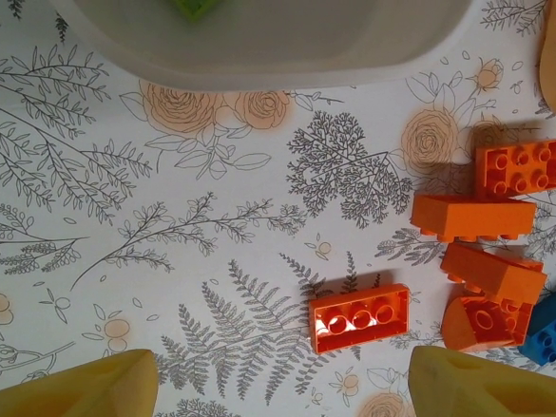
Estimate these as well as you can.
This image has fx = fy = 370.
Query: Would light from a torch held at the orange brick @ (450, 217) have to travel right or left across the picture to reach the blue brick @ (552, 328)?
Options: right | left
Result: right
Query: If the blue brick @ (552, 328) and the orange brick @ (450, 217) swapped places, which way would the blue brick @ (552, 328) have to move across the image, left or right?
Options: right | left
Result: left
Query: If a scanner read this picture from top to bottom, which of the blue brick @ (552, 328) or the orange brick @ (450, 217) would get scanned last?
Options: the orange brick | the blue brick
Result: the blue brick
